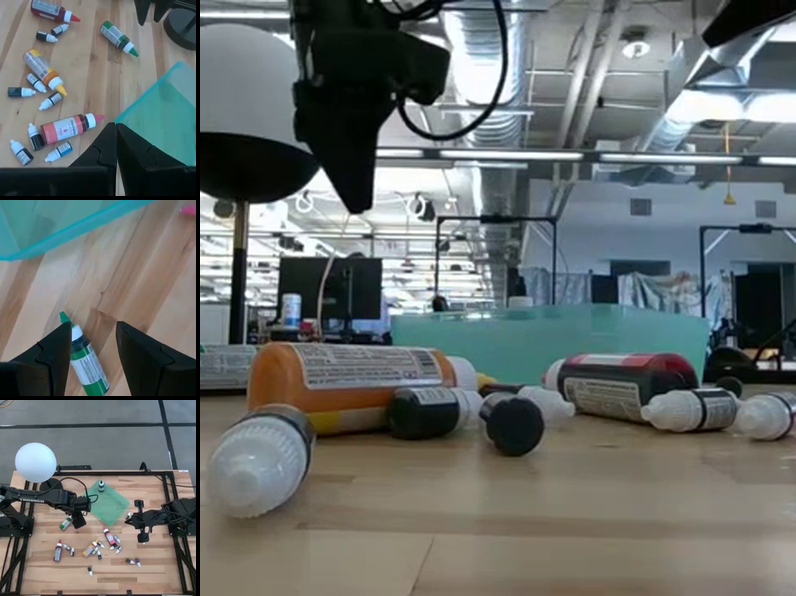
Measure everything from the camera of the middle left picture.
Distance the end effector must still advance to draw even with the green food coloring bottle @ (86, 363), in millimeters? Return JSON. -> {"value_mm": 88}
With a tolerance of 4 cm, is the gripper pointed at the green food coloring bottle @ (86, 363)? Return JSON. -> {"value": false}
